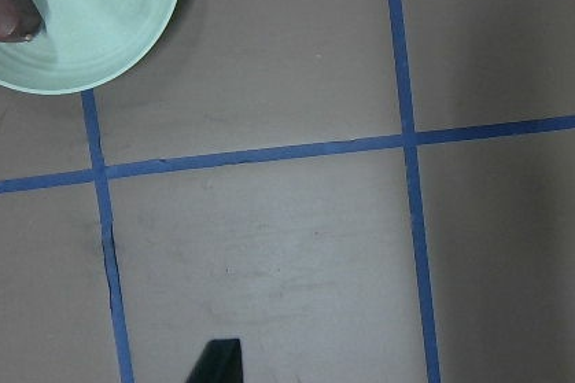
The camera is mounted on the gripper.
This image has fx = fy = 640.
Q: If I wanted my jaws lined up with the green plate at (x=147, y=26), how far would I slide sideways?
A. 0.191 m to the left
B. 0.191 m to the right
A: A
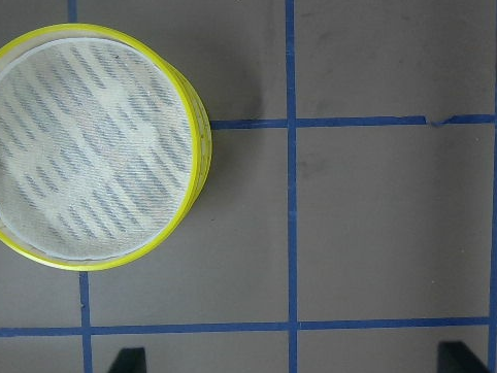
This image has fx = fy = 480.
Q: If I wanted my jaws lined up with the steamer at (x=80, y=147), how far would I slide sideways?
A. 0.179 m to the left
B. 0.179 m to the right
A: A
